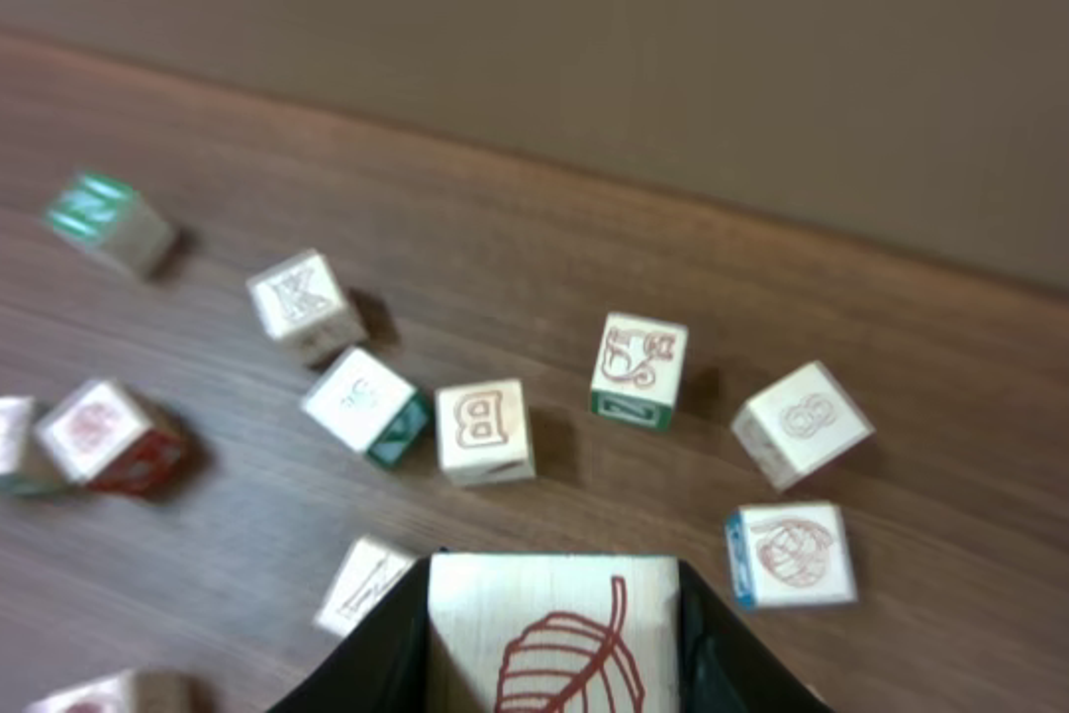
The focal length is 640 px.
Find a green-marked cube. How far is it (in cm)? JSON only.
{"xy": [636, 375], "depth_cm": 22.7}
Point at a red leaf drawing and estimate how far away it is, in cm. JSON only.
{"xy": [567, 670], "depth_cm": 8.0}
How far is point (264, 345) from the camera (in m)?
0.274
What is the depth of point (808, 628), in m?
0.220
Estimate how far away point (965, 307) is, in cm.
26.3
